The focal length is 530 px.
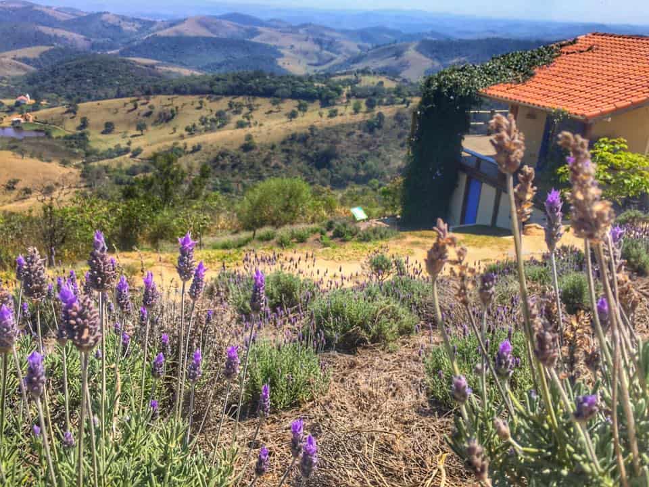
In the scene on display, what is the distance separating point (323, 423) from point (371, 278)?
3.55 metres

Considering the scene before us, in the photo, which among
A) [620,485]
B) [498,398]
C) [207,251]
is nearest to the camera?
[620,485]

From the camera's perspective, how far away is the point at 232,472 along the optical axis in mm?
2379

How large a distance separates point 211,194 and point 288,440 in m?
16.2

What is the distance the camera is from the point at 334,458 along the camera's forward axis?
8.96ft

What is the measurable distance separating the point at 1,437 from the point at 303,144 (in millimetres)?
72286

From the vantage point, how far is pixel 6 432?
2.58 metres

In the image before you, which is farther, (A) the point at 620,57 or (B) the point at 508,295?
(A) the point at 620,57

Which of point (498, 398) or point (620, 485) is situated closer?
point (620, 485)

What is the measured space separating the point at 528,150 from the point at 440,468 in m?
14.9

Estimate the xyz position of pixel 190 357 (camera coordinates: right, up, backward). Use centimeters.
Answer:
(-93, -79, -369)

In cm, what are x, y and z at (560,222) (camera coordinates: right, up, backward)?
(93, 8, -210)

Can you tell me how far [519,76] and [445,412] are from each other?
15522 mm

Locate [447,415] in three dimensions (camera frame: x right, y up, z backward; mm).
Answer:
(752, -1049, -3236)

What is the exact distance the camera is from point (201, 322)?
3.89 m

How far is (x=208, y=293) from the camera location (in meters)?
6.39

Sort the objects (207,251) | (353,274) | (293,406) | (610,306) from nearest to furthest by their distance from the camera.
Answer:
(610,306) → (293,406) → (353,274) → (207,251)

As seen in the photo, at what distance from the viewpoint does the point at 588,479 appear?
1.46 metres

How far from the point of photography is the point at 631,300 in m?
1.86

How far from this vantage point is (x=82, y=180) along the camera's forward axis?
185 ft

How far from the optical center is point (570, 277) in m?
5.55

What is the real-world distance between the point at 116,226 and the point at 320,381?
10505 mm

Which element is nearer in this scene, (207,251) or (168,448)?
(168,448)
